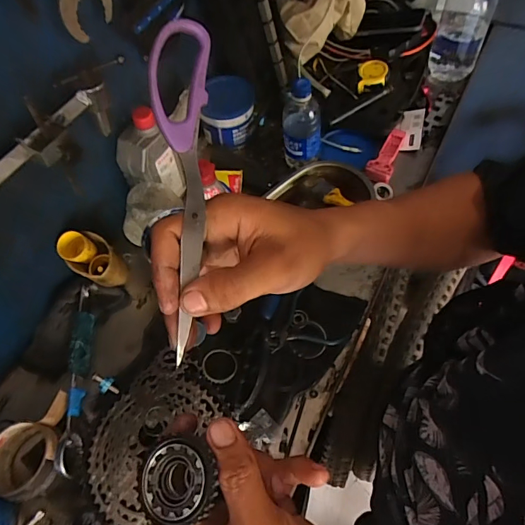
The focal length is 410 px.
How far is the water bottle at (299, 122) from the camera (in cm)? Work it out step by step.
Endpoints: (301, 78), (301, 165)
Physical size ≈ 14.7 cm
Size in the image = 165 - 78 = 87 px
Distance from the camera = focal length · physical size / size in the image = 410 · 14.7 / 87 = 69.3 cm
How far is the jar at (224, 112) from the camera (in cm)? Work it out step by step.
Endpoints: (228, 75), (228, 148)
Physical size ≈ 13.5 cm
Size in the image = 148 - 75 = 73 px
Distance from the camera = focal length · physical size / size in the image = 410 · 13.5 / 73 = 75.8 cm
